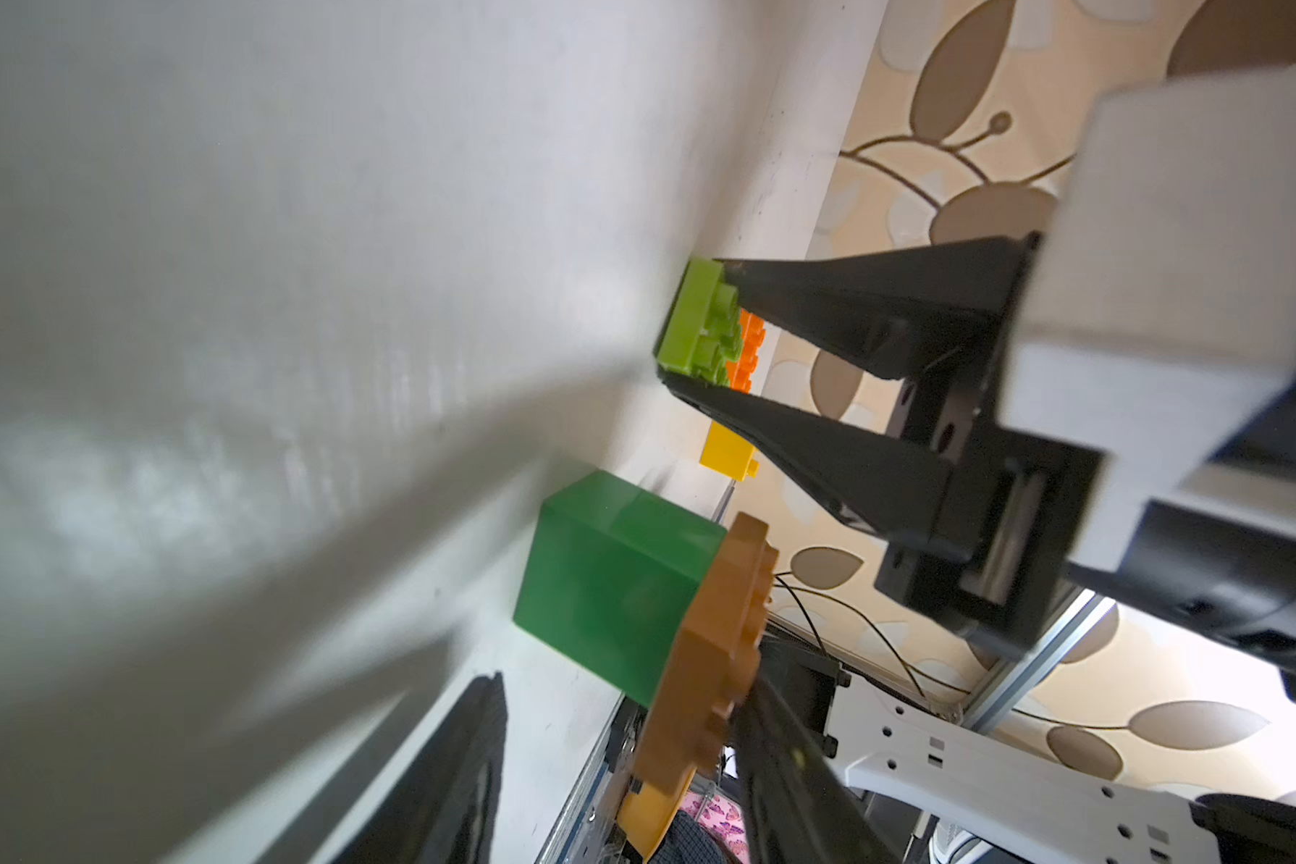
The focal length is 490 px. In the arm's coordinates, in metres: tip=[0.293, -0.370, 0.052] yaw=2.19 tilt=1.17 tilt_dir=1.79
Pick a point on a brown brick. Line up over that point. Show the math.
Brown brick: pixel (712, 642)
Going straight down, the gripper lands at: (486, 629)
Offset right in the image ≈ 0.006 m
Offset up in the image ≈ 0.026 m (measured parallel to the ground, though from here the point appears below the landing spot)
Image right, in the arm's axes = (cos(yaw), sin(yaw)) = (cos(2.19), sin(2.19)) = (-0.580, 0.814)
Image up, in the arm's axes = (-sin(yaw), cos(yaw)) = (-0.814, -0.580)
Move = offset right * image right + offset up * image up = 0.006 * (-0.580, 0.814) + 0.026 * (-0.814, -0.580) = (-0.025, -0.010) m
Target = tip + move = (0.293, -0.370) + (-0.025, -0.010) = (0.268, -0.380) m
Distance to move = sqrt((-0.025)^2 + (-0.010)^2) = 0.027 m
Lined up to begin with (within 0.02 m)? 0.027 >= 0.02, so no
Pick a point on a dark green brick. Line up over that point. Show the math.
Dark green brick: pixel (607, 582)
Going straight down, the gripper lands at: (486, 629)
Offset right in the image ≈ 0.017 m
Offset up in the image ≈ 0.005 m
Image right, in the arm's axes = (cos(yaw), sin(yaw)) = (cos(2.19), sin(2.19)) = (-0.580, 0.814)
Image up, in the arm's axes = (-sin(yaw), cos(yaw)) = (-0.814, -0.580)
Move = offset right * image right + offset up * image up = 0.017 * (-0.580, 0.814) + 0.005 * (-0.814, -0.580) = (-0.014, 0.011) m
Target = tip + move = (0.293, -0.370) + (-0.014, 0.011) = (0.279, -0.359) m
Distance to move = sqrt((-0.014)^2 + 0.011^2) = 0.018 m
Lined up to begin with (within 0.02 m)? 0.018 < 0.02, so yes
